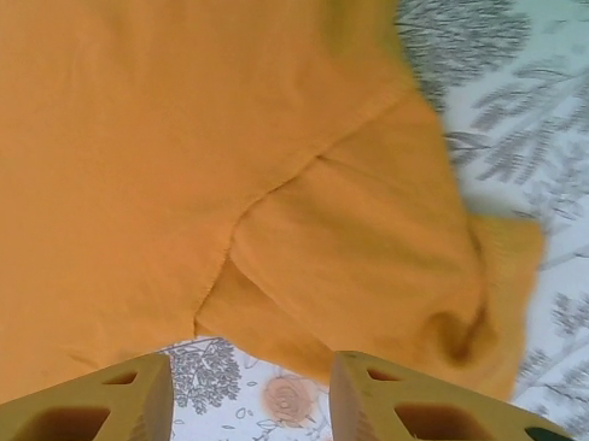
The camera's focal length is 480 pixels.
Input: In this wrist-cam shot, is the cloth at pixel (139, 140) on the left or the right side of the fingers?
Output: left
Input: Tell me the along-axis distance from the gripper's tips to the cloth at pixel (139, 140). [inches] No need to be exact.
Output: 8 inches
